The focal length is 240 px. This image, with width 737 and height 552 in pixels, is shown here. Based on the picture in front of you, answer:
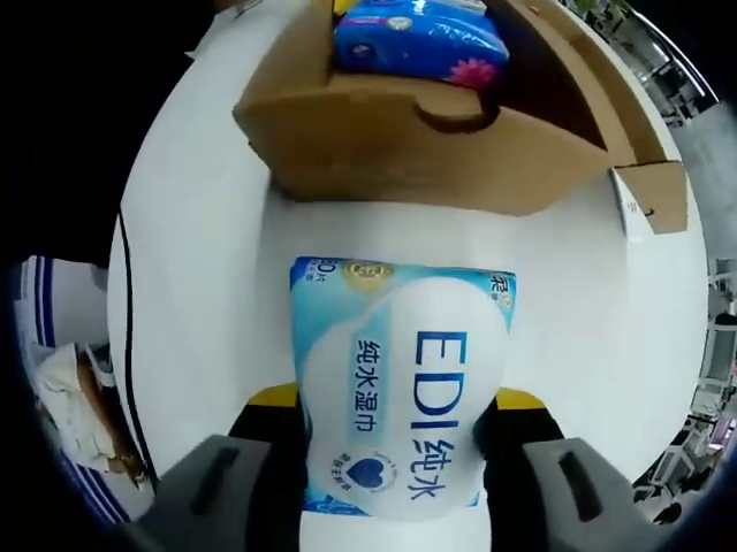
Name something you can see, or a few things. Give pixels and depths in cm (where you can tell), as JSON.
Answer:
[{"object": "cable", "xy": [129, 322]}, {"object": "table", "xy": [197, 288], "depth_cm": 14.4}, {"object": "blue pack", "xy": [420, 40]}]

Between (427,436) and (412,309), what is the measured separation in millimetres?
47

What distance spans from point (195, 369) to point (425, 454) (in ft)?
0.584

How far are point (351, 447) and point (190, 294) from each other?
16.0 cm

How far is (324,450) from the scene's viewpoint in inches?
2.82

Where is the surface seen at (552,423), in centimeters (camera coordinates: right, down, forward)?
(6.4, 5.3, 6.1)

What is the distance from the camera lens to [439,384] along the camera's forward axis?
0.239 feet

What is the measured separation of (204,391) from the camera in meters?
0.142

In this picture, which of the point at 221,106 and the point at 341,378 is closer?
the point at 341,378

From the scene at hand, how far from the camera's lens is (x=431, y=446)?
0.072 m

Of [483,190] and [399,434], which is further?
[483,190]

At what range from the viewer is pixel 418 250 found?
14.3 cm

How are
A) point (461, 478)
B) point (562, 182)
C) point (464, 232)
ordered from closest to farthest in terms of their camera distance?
point (461, 478) < point (562, 182) < point (464, 232)

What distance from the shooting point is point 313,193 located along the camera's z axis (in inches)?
5.19

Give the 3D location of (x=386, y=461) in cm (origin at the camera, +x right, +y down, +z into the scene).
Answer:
(0.2, 6.5, 7.0)

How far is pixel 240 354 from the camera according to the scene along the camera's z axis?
5.62 inches

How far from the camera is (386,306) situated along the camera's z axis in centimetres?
7.6

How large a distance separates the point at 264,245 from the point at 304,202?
38mm
